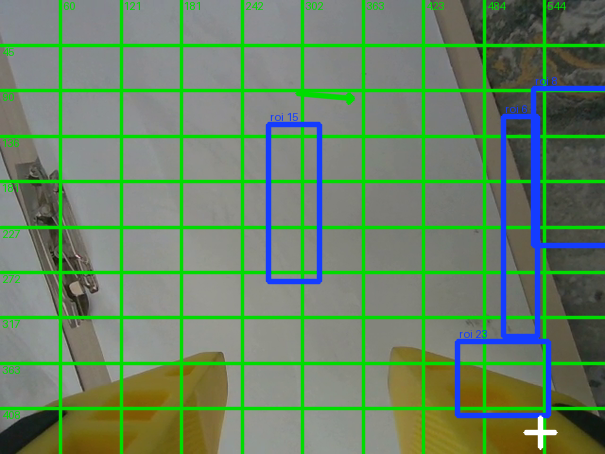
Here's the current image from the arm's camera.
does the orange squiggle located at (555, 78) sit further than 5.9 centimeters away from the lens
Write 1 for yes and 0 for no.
1

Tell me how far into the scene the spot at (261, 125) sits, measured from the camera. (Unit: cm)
~13.0 centimeters

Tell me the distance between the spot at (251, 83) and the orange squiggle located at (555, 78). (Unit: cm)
~9.0 centimeters

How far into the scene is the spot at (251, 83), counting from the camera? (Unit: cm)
~12.9 centimeters

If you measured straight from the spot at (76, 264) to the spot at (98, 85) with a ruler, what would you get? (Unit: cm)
~10.3 centimeters

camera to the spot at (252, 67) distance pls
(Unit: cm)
~12.8 centimeters

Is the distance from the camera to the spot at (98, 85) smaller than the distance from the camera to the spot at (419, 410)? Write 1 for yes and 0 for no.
0

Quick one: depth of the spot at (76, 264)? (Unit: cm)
~21.4 centimeters

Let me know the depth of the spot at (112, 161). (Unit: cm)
~18.1 centimeters

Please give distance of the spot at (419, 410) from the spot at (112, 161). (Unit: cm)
~17.4 centimeters

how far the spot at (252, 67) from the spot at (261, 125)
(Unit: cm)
~2.0 centimeters

